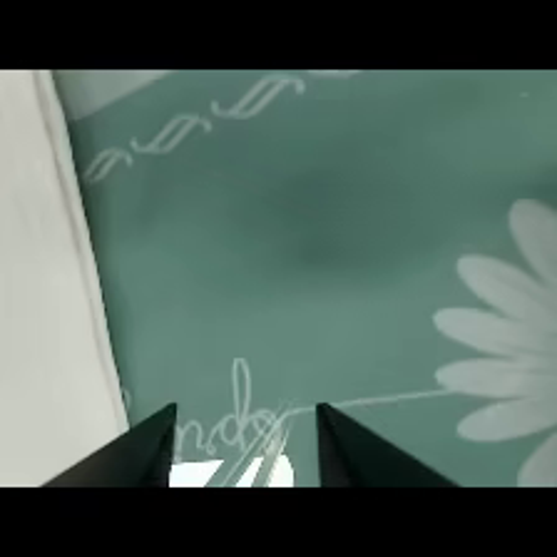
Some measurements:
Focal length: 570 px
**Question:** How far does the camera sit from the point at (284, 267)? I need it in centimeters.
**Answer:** 21.4 cm

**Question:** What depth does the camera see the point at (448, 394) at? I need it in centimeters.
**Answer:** 20.8 cm

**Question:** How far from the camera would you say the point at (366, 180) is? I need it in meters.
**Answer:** 0.189 m

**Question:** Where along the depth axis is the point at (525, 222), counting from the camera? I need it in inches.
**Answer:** 6.9 in

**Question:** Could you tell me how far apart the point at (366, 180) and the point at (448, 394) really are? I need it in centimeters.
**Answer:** 8.3 cm

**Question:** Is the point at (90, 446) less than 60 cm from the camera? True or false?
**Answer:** True

